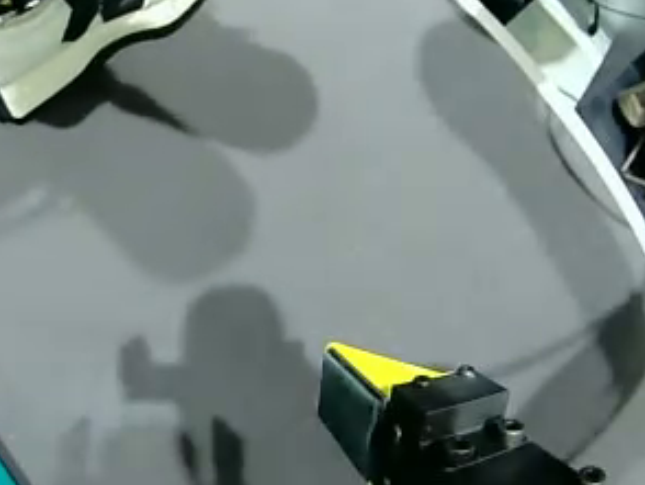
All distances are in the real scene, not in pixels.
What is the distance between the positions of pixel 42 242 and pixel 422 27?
1.365ft

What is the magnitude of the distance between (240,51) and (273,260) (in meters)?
0.19

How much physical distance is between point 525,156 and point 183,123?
33.6 cm

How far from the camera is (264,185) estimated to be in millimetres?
358

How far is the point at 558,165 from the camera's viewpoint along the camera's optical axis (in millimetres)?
451

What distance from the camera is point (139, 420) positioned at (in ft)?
0.97

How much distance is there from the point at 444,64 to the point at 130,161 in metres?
0.32

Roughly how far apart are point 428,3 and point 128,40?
0.32 meters

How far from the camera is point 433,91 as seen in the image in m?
0.42

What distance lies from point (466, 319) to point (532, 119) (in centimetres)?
22.8

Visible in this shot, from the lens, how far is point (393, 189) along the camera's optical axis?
38.7cm

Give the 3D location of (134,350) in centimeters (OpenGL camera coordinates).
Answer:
(-12.8, -8.0, -30.5)

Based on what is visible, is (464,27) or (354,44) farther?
(464,27)

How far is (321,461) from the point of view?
32.4cm

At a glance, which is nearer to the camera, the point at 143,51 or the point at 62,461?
the point at 62,461

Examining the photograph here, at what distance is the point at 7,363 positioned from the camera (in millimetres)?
275

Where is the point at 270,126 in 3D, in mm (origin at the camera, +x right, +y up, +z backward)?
(-41, 95, -371)

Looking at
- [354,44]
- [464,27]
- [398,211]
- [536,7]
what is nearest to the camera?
[398,211]

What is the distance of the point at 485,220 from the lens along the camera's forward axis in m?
0.41

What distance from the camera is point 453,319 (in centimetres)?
37.7

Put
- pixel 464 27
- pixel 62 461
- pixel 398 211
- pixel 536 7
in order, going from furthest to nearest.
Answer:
pixel 536 7 → pixel 464 27 → pixel 398 211 → pixel 62 461

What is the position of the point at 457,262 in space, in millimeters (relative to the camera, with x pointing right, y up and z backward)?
(118, -19, -389)

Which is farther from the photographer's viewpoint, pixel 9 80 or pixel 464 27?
pixel 464 27
